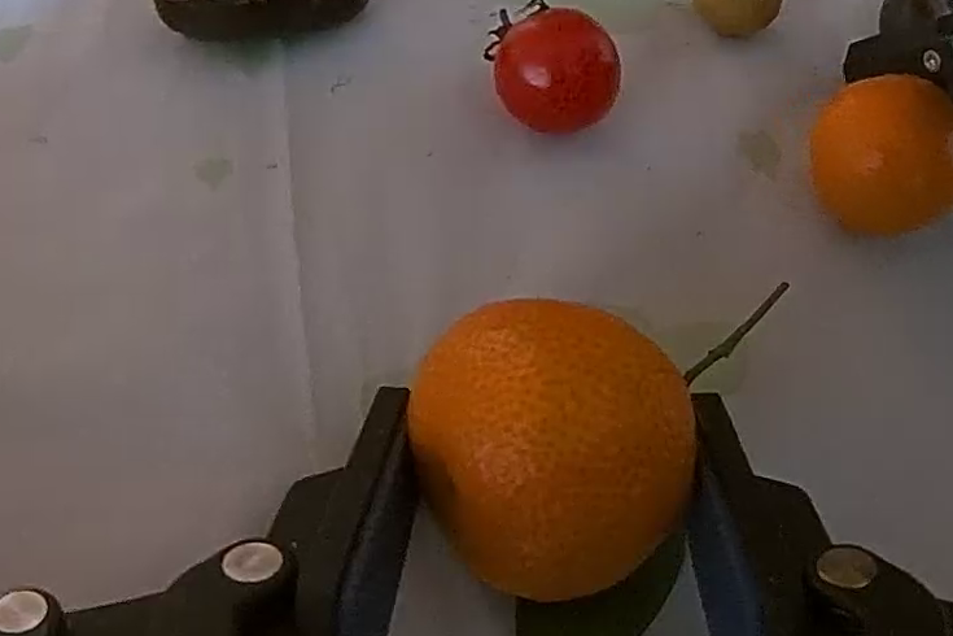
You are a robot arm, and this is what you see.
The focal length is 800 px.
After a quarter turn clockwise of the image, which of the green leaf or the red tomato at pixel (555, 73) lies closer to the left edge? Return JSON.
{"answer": "the green leaf"}
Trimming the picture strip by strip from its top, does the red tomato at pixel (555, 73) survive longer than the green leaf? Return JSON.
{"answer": "no"}
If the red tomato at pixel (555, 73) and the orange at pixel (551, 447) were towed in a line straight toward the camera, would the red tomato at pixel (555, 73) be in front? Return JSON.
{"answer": "no"}
